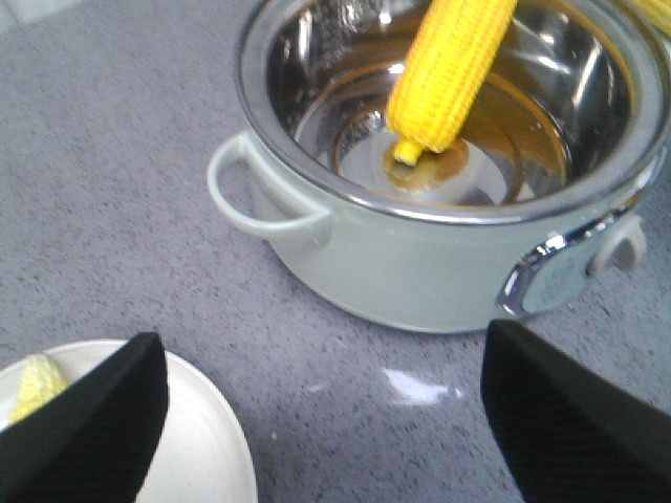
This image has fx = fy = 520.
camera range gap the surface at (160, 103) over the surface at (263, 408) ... 15.1cm
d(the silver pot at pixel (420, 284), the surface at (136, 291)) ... 19.4cm
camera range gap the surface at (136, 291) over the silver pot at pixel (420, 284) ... 8.0cm
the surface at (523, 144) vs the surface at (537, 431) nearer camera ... The surface at (537, 431)
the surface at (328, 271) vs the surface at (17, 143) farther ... The surface at (17, 143)
